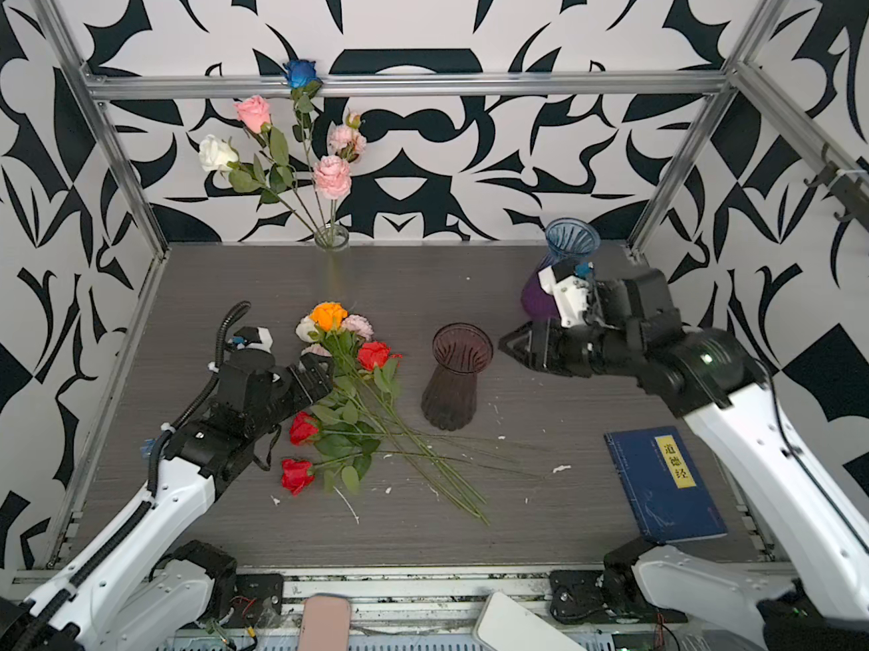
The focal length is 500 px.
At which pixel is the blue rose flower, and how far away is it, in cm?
(302, 75), 88.2 cm
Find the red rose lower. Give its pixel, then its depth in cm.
(296, 474), 83.8 cm
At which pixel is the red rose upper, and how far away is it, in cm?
(373, 355), 97.8 cm
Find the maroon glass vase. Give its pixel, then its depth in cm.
(461, 351), 84.4 cm
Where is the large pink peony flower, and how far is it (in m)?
(332, 174), 0.881 m
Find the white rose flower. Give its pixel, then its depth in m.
(216, 153), 0.766 m
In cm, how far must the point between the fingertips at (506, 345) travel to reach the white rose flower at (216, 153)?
51.7
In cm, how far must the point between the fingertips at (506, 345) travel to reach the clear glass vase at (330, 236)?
44.3
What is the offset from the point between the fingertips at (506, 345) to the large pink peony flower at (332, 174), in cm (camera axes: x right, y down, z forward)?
-26.1, -28.2, 17.6
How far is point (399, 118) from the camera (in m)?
1.030
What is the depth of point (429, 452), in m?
0.898
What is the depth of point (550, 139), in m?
1.080
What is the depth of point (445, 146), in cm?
109.6
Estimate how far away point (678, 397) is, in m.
0.475
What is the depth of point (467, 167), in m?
1.141
